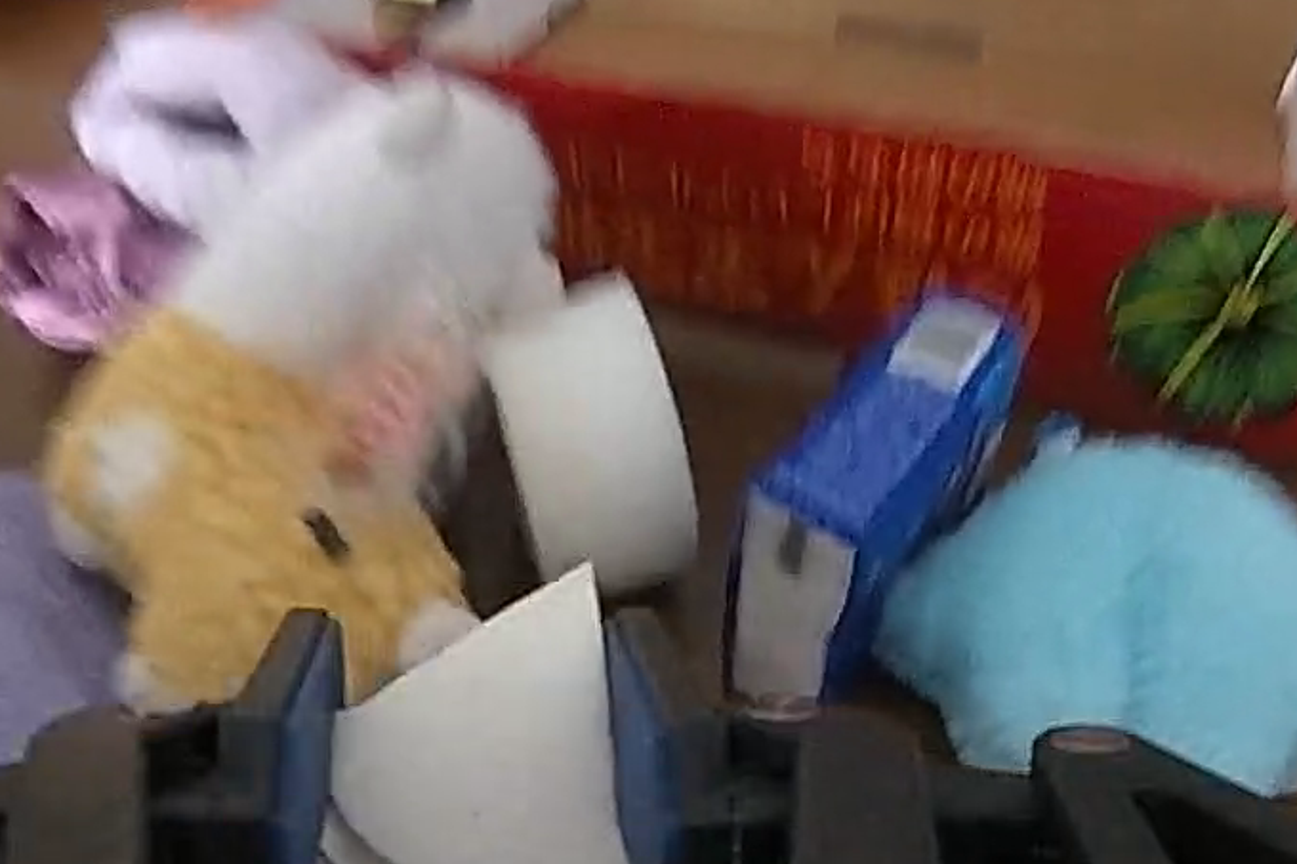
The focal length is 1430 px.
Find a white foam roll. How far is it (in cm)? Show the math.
Pixel: (603, 443)
Edge pixels: (510, 463), (682, 420)
Size in pixels = √((682 − 510)² + (463 − 420)²) = 177 px
Actual size ≈ 3.3 cm
Distance from the camera = focal length × actual size ÷ size in pixels = 1430 × 3.3 ÷ 177 = 26.7 cm
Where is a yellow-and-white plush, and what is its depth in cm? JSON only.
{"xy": [317, 443], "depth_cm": 24.6}
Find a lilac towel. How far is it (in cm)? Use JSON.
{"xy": [184, 100], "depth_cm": 34.0}
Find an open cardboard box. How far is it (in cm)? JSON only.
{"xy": [851, 176], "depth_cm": 32.2}
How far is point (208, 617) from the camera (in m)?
0.226
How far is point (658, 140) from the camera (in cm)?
34.2
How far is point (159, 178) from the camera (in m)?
0.334
